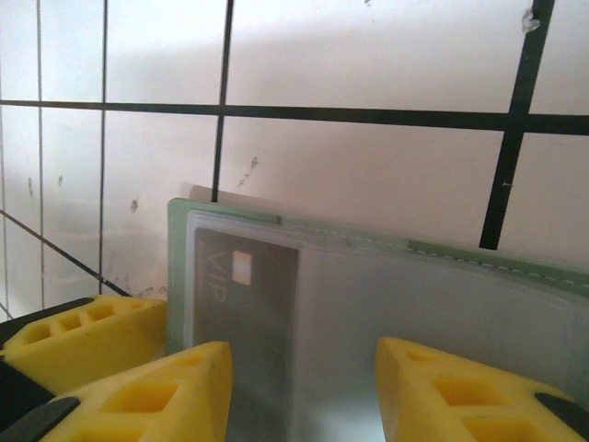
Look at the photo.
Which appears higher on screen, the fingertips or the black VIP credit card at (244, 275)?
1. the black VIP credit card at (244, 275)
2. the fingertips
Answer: 1. the black VIP credit card at (244, 275)
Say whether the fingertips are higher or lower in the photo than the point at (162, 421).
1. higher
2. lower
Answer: 1. higher
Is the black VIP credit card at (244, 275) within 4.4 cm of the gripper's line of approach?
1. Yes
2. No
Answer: 1. Yes
